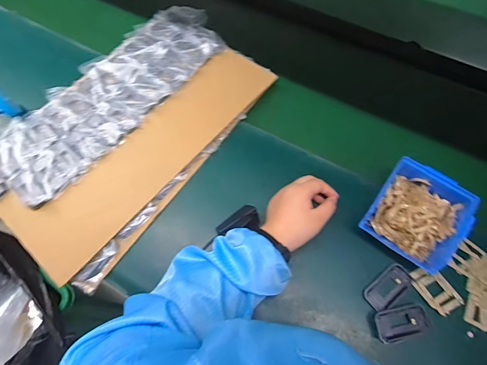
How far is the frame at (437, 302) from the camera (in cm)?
46.0
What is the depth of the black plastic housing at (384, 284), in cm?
46.4
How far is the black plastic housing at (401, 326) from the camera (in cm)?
44.2
